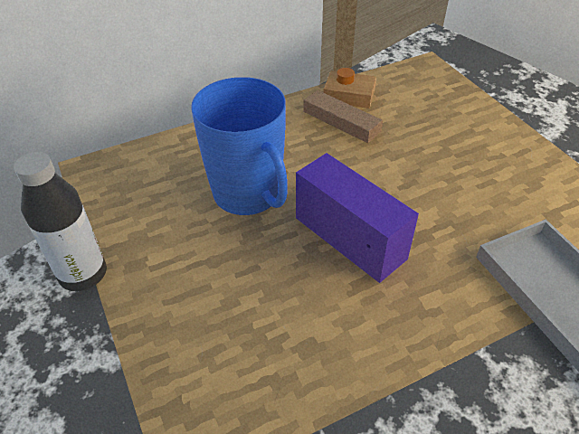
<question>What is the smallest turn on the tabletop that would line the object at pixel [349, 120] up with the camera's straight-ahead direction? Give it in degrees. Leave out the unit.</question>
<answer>49</answer>
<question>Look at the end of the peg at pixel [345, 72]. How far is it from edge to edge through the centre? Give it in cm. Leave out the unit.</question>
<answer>2.4</answer>
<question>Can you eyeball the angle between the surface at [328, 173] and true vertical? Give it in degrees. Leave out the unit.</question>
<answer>90</answer>
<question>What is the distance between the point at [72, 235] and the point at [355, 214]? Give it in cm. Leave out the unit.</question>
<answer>26.8</answer>
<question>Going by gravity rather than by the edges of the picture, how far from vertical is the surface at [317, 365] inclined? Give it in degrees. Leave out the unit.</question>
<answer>90</answer>
